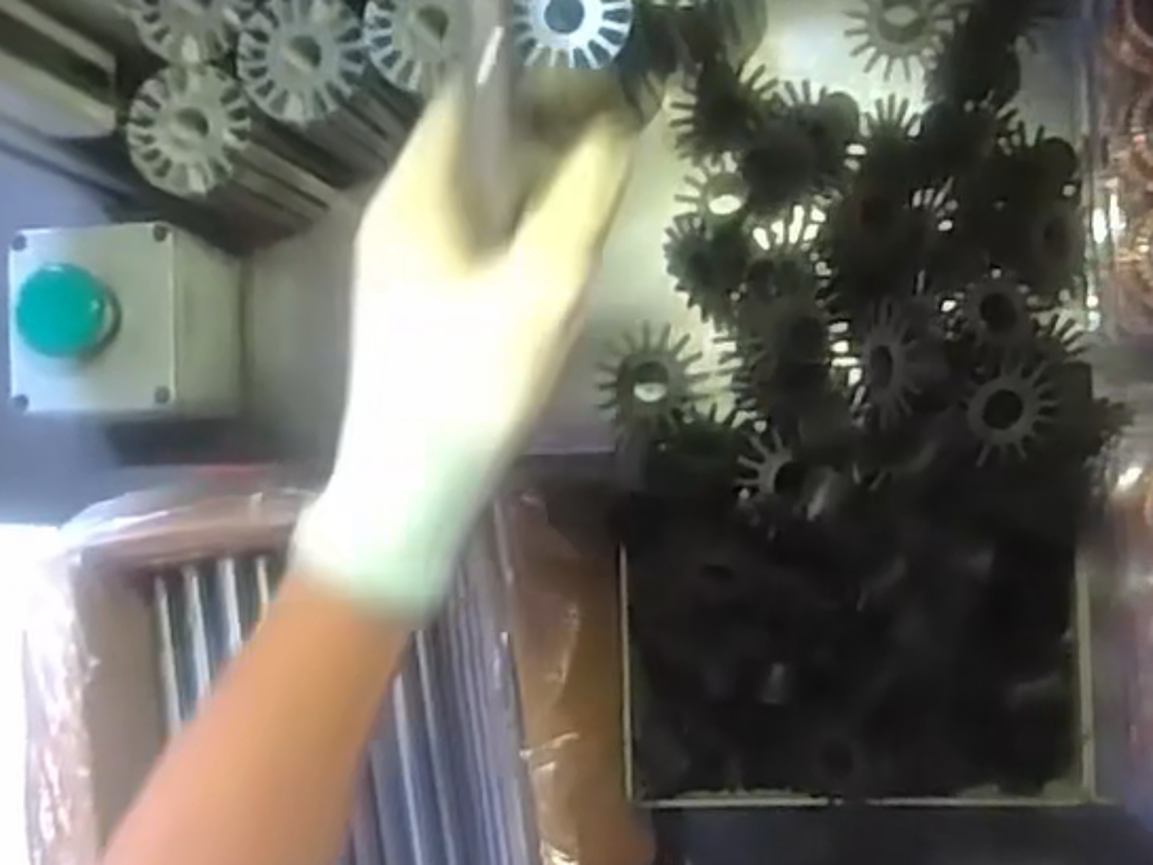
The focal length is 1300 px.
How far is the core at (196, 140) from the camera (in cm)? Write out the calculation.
Endpoints: (188, 65), (188, 199)
Real size ≈ 5.5 cm
Apparent size = 199 − 65 = 134 px
Distance from the camera = focal length × real size / apparent size = 1300 × 5.5 / 134 = 53.4 cm
